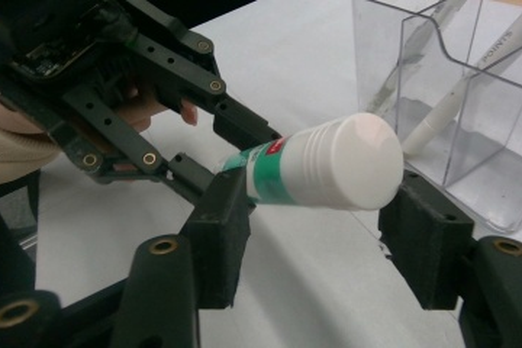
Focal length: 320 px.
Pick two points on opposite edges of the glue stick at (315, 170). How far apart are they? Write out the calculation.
Actual size ≈ 2.4 cm
Endpoints: (302, 131), (327, 206)
Apparent size = sqrt((327 - 302)^2 + (206 - 131)^2) = 79 px
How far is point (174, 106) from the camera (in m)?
0.18
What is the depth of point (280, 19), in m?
0.42
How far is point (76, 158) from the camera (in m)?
0.12
